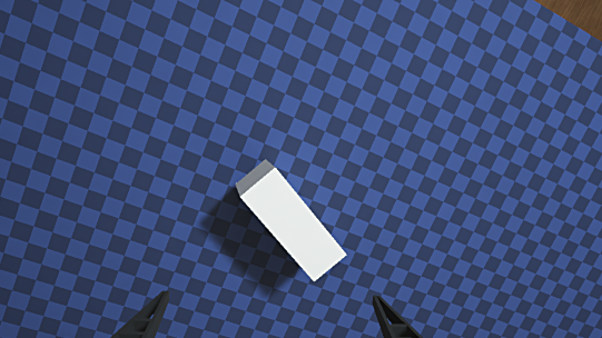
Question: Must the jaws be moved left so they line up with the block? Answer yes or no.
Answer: no

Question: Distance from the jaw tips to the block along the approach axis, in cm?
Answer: 8.4 centimeters

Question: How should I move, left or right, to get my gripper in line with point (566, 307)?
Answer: right

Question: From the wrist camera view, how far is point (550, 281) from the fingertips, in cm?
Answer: 30.1 centimeters

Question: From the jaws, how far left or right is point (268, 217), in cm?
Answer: left by 0.2 centimeters

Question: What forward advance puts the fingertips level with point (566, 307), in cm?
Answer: 15.5 centimeters

